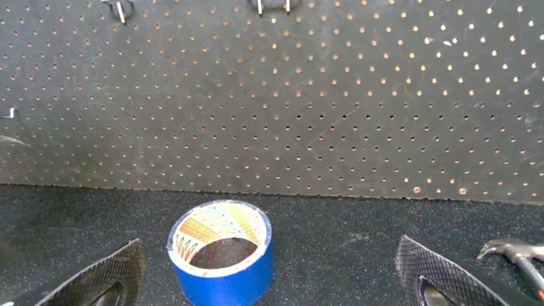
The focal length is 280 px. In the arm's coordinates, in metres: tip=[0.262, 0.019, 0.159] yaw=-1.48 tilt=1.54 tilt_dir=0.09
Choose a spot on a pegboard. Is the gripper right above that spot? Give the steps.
Pegboard: at (297, 101)
Spot straight below the gripper: below the image
Offset right in the image ≈ 0.024 m
Offset up in the image ≈ 0.234 m
Image right, in the arm's axes = (cos(yaw), sin(yaw)) = (cos(-1.48), sin(-1.48)) = (0.091, -0.996)
Image up, in the arm's axes = (-sin(yaw), cos(yaw)) = (0.996, 0.091)
Move = offset right × image right + offset up × image up = 0.024 × (0.091, -0.996) + 0.234 × (0.996, 0.091) = (0.235, -0.003) m
Goal = tip + move = (0.262, 0.019) + (0.235, -0.003) = (0.497, 0.016) m
Distance to move = √(0.235² + (-0.003)²) = 0.235 m
Lined up (within 0.02 m)? 0.235 ≥ 0.02, so no
